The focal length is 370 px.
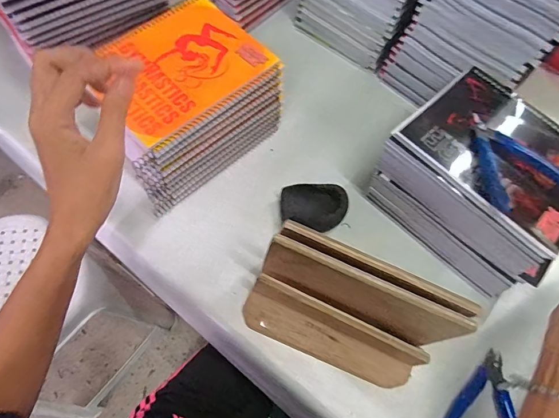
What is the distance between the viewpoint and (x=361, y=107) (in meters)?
0.586

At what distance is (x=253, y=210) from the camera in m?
0.490

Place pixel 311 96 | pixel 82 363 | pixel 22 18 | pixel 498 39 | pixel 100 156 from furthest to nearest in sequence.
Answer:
pixel 82 363, pixel 311 96, pixel 498 39, pixel 22 18, pixel 100 156

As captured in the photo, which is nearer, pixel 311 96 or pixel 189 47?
pixel 189 47

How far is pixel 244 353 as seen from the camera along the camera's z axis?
425 mm

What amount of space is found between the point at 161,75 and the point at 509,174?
398 mm

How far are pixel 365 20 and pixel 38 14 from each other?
427 mm

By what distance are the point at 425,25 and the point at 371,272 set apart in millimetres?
356

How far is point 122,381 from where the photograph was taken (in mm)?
1036

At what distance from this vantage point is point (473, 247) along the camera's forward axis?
44.8 cm

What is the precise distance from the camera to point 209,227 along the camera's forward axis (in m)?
0.467

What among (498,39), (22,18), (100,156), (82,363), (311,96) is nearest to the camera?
(100,156)

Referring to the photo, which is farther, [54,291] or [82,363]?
[82,363]

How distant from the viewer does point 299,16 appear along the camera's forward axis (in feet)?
2.052

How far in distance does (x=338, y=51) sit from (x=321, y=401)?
1.723ft

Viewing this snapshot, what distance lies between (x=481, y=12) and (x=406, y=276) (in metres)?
0.336

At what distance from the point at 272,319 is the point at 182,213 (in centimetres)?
17.5

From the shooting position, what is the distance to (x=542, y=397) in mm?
327

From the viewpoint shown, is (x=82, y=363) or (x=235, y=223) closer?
(x=235, y=223)

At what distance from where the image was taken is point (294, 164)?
52.5 centimetres

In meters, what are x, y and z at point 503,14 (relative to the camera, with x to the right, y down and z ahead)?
(0.250, -0.219, 0.460)

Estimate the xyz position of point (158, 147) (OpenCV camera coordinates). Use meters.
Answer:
(-0.132, -0.066, 0.392)

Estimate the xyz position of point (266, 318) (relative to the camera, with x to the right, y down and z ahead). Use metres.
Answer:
(-0.016, 0.129, 0.423)
